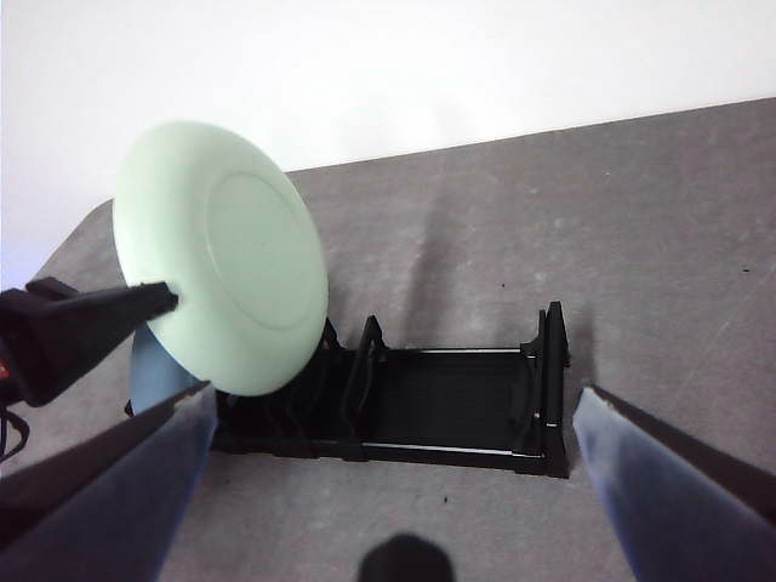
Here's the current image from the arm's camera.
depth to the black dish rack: 48.5 cm
